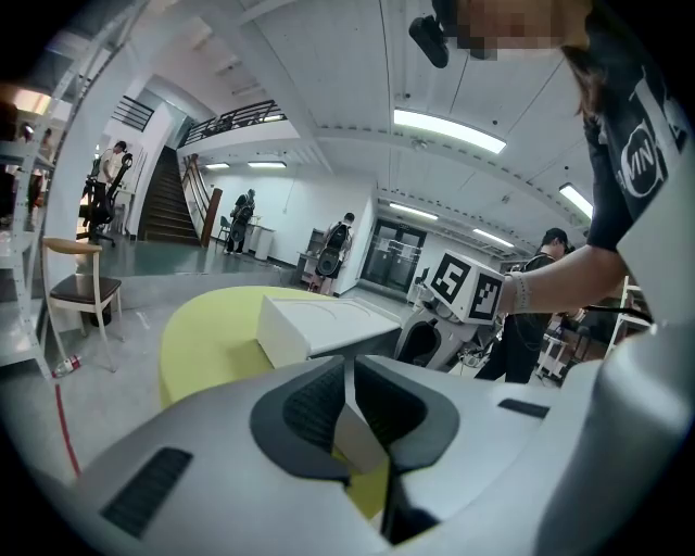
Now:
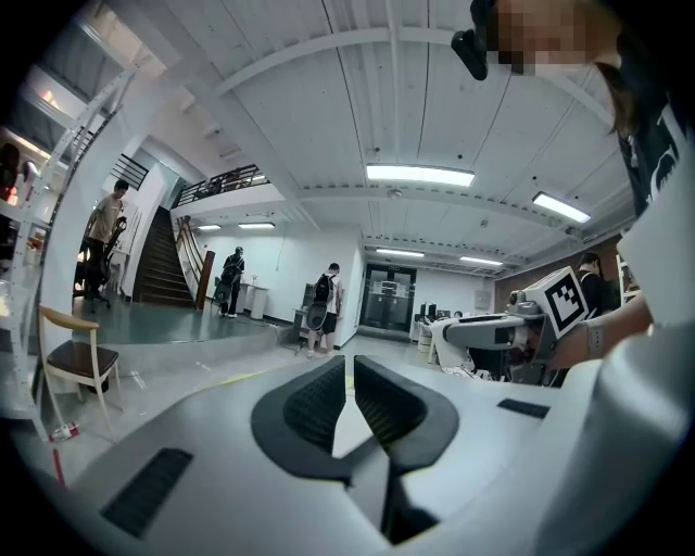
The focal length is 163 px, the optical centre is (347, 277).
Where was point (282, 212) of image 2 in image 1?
[296, 152]
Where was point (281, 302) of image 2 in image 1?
[286, 245]
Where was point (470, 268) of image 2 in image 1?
[481, 243]
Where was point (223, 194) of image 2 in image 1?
[233, 131]
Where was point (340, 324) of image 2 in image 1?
[342, 272]
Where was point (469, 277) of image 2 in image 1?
[477, 252]
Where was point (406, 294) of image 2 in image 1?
[411, 256]
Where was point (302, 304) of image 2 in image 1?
[307, 249]
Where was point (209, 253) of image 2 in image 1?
[216, 191]
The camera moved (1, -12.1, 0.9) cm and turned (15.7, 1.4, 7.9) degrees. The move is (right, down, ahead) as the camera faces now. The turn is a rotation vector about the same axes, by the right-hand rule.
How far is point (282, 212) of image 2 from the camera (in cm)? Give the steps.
Same point in image 1: (296, 152)
Lens distortion: too large to triangulate
Estimated depth ≈ 376.4 cm
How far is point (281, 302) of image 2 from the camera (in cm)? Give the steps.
Same point in image 1: (286, 245)
Lens distortion: small
Without the rotation = (286, 245) rotated by (-15.7, -1.4, -7.9) degrees = (281, 299)
Parallax in y = 299 - 302 = -3 px, too small to triangulate
Estimated depth ≈ 376.6 cm
